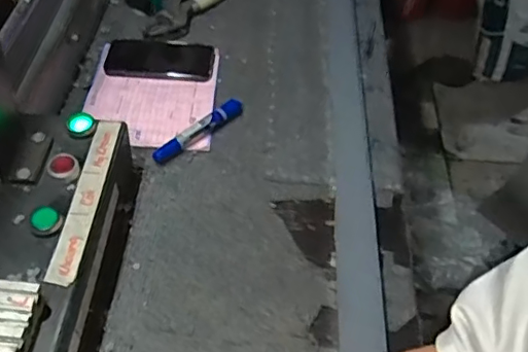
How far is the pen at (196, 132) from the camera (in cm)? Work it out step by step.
Edge pixels: (153, 160), (241, 102)
True size across the view ≈ 12.6 cm
Size in pixels = √((241 − 153)² + (160 − 102)²) = 105 px
Focal length ≈ 590 px
Distance = focal length × true size / size in pixels = 590 × 12.6 / 105 = 70.8 cm
